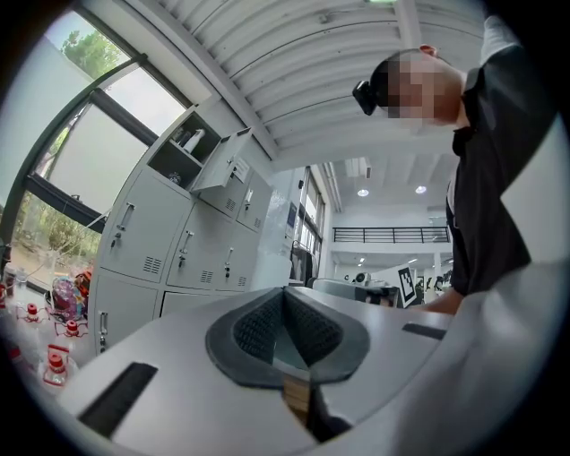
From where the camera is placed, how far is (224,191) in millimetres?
756

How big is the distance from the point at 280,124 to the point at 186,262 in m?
1.899

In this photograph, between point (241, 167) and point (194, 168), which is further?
point (241, 167)

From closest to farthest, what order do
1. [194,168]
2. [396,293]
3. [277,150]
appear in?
1. [396,293]
2. [194,168]
3. [277,150]

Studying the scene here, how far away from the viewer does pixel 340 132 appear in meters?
1.499

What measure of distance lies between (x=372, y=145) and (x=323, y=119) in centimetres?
68.0

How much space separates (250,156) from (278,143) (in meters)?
0.592

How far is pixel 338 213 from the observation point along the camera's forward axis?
21.583ft

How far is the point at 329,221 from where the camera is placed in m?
5.941

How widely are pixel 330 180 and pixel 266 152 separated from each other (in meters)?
4.011

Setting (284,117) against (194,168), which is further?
(284,117)

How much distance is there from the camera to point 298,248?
8.633 feet

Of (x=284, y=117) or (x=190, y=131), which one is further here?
(x=284, y=117)

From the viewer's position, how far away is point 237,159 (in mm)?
540

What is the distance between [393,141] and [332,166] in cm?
368.1

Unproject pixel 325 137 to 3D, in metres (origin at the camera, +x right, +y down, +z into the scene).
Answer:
(0.567, -1.249, 1.615)

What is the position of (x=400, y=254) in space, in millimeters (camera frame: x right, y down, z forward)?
(5114, 1216, 4920)

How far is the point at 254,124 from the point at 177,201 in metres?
1.507

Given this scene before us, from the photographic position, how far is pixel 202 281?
63.1 centimetres

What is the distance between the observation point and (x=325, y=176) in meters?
4.956

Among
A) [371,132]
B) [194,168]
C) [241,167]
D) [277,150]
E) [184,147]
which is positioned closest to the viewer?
[184,147]

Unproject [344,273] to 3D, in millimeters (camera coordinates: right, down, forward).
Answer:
(2900, 2236, 6120)

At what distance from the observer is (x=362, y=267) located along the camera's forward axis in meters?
5.995
